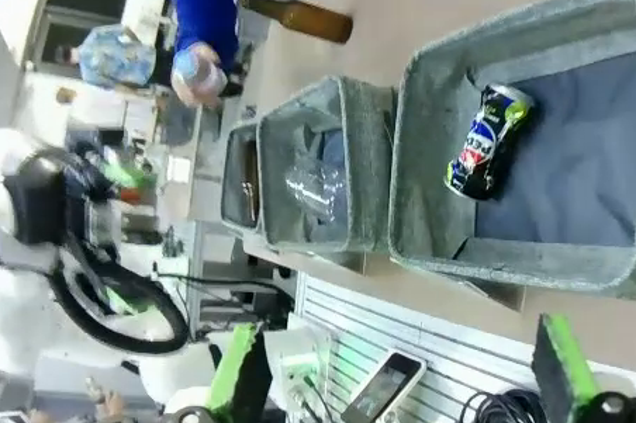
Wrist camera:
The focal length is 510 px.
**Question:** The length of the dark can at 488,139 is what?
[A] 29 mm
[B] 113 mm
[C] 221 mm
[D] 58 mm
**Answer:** [B] 113 mm

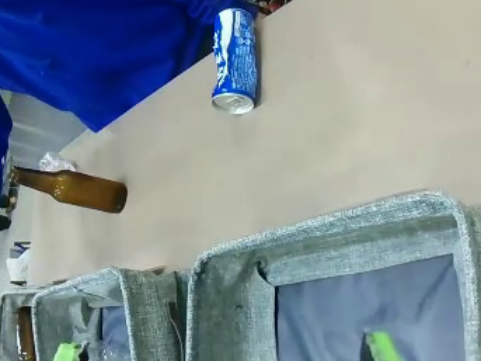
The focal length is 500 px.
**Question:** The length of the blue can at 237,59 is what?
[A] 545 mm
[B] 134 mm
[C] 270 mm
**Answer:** [B] 134 mm

